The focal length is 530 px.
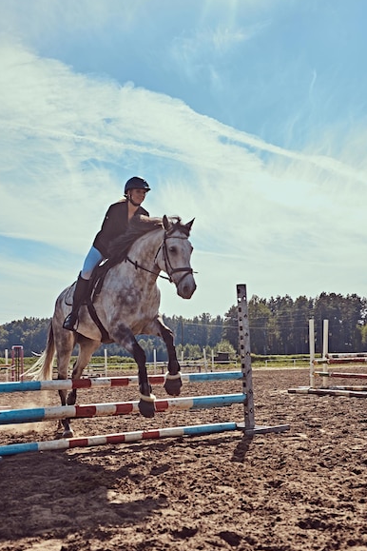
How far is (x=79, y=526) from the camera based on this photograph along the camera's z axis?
3207 mm

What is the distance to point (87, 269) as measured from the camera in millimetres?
6453

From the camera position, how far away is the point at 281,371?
3007cm

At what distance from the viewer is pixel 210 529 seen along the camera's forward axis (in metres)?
3.10

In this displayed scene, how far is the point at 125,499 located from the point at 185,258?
2.50 metres

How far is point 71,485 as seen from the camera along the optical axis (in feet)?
13.7

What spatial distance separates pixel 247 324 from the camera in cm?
663

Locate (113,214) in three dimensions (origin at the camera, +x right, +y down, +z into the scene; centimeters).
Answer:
(-85, -74, 648)

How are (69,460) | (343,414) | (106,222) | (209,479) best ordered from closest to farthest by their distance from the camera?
(209,479) → (69,460) → (106,222) → (343,414)

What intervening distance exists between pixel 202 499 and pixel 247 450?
1.79 meters

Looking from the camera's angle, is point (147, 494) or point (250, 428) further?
point (250, 428)

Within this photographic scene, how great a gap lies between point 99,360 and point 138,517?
55504 millimetres

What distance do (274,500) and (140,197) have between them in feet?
12.7

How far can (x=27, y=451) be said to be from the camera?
5202mm

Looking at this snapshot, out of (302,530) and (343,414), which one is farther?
(343,414)

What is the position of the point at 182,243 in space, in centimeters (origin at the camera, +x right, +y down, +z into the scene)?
(-2, -34, 561)

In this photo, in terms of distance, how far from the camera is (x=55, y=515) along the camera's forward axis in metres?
3.42

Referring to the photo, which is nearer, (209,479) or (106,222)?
(209,479)

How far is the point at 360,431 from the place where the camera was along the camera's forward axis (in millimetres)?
6717

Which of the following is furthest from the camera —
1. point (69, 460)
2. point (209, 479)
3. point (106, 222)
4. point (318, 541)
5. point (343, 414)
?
point (343, 414)

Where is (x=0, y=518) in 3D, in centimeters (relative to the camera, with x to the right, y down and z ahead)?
(-116, 154, 339)

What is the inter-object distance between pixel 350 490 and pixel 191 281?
2.40 m

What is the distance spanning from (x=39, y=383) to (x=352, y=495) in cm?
307
